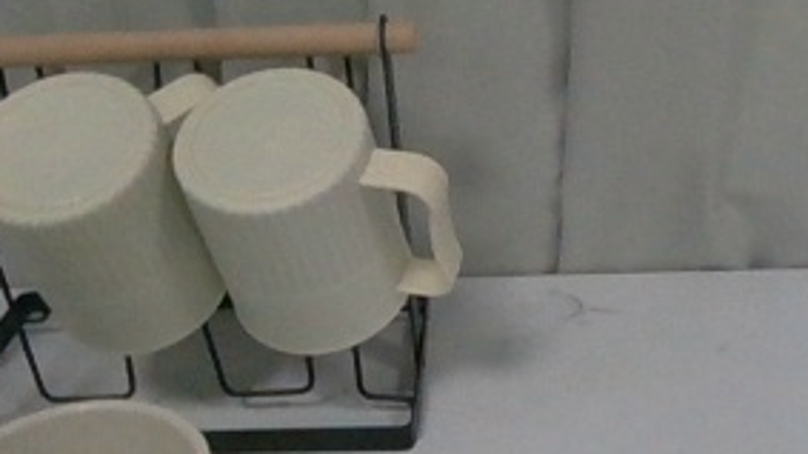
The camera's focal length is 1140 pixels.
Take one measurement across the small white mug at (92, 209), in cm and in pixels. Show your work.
Physical size ≈ 11.6 cm
Edge pixels: (85, 71), (100, 348)
Size in the image = √((100 - 85)² + (348 - 71)²) = 277 px
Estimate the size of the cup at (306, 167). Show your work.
Physical size ≈ 11.6 cm
Edge pixels: (264, 73), (380, 331)
Size in the image = √((380 - 264)² + (331 - 73)²) = 283 px
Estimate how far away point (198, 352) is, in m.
0.551
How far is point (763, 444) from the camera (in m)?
0.507
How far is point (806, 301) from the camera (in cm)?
60.3
